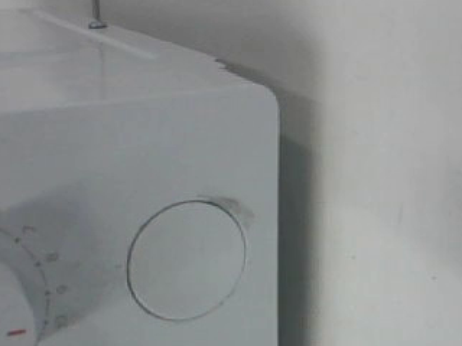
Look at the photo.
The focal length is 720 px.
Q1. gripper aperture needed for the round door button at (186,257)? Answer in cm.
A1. The round door button at (186,257): about 4 cm.

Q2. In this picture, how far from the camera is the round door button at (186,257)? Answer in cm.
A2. About 20 cm from the camera.

